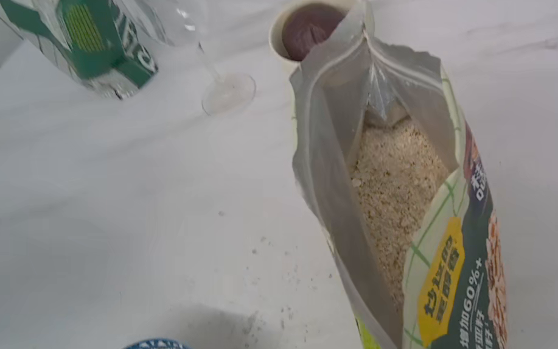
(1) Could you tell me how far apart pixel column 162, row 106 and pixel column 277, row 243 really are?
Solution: 25.8 cm
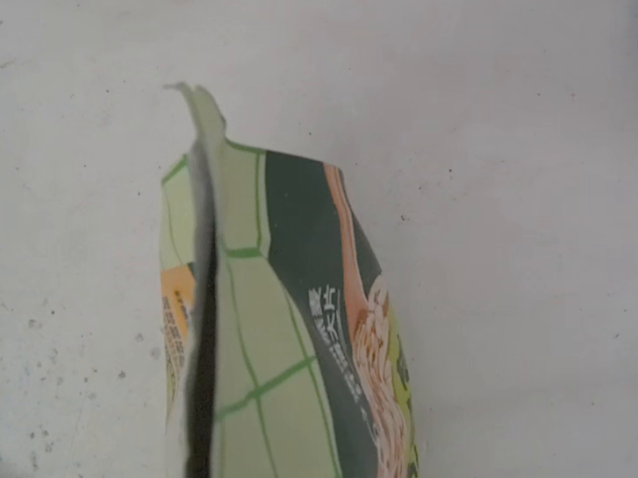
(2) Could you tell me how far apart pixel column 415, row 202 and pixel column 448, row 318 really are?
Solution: 5.6 cm
